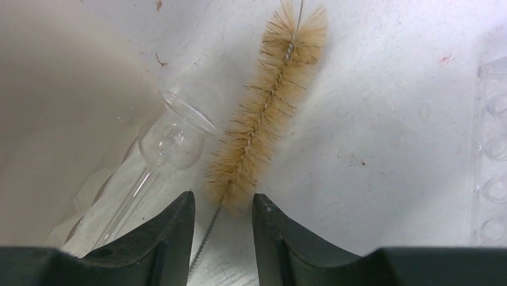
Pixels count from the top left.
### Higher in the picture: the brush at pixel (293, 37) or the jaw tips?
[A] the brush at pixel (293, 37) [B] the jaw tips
A

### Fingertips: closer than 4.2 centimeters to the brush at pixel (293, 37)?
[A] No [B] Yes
A

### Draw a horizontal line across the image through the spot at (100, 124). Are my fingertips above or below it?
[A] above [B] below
B

